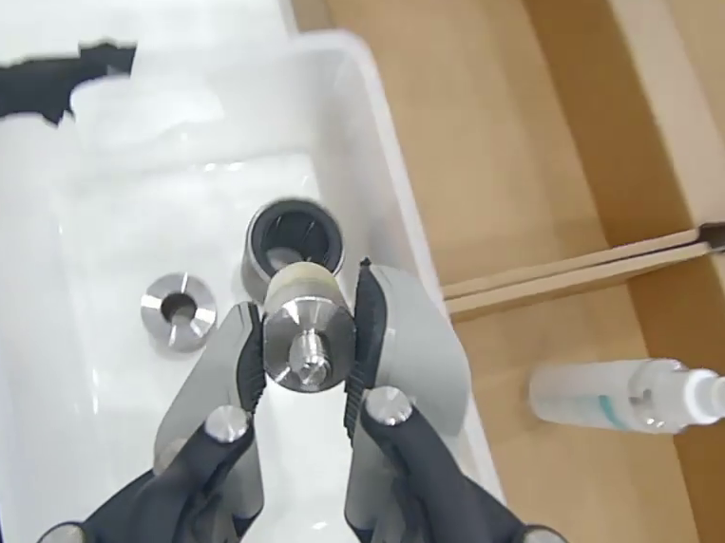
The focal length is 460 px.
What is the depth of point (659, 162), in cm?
29.9
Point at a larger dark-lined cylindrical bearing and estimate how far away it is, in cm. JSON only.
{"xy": [290, 230], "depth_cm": 24.8}
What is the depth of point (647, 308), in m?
0.333
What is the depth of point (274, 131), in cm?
28.8
